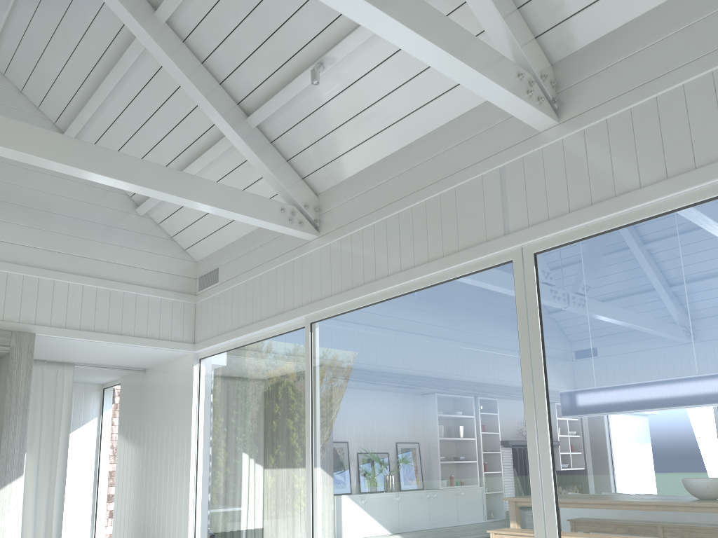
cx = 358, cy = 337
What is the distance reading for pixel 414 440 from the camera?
427 cm

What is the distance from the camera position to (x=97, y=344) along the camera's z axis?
632cm

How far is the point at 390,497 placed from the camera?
172 inches

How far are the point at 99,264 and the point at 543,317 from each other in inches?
185

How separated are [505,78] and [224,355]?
419 cm

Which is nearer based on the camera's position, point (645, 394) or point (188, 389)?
point (645, 394)

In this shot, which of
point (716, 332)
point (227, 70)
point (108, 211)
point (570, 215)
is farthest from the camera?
point (108, 211)

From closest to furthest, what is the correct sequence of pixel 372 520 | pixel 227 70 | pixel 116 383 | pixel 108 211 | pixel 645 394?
pixel 645 394, pixel 372 520, pixel 227 70, pixel 108 211, pixel 116 383

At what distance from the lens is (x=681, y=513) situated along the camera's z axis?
2.92 metres

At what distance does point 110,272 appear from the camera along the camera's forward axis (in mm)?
6421

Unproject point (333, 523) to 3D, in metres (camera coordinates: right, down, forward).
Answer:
(-0.20, 1.45, 4.81)

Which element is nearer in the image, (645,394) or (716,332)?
(716,332)

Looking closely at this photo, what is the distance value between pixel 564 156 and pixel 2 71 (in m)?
5.48

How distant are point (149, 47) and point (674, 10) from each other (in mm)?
3567

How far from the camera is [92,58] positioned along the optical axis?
537 cm

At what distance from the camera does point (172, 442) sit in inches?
278

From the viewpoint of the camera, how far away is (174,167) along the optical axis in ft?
19.7

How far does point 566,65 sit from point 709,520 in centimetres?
261

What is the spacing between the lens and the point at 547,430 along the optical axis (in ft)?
11.4

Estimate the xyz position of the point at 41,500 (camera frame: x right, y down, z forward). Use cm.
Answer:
(-351, 181, 683)

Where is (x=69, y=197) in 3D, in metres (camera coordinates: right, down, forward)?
(-2.94, -1.41, 6.27)

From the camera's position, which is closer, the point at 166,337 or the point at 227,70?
the point at 227,70

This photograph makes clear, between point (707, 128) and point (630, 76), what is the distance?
1.86ft
